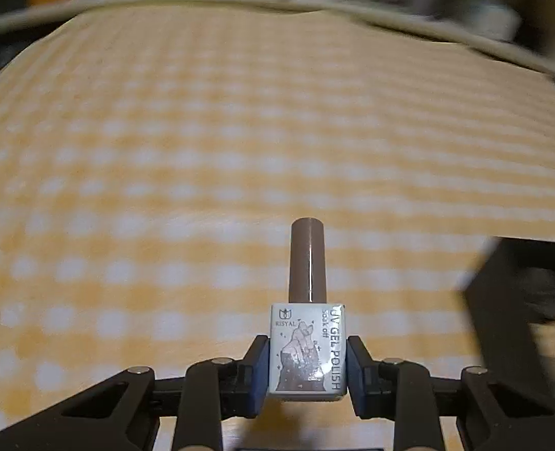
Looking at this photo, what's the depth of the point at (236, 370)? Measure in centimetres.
Approximately 10.5 centimetres.

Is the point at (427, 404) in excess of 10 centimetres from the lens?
no

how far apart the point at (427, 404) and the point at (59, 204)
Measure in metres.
It comes to 0.318 metres.

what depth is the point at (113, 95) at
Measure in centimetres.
I'd estimate 39.7 centimetres.

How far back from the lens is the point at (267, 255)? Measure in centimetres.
Its depth is about 29.8 centimetres.

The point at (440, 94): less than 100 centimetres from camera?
yes

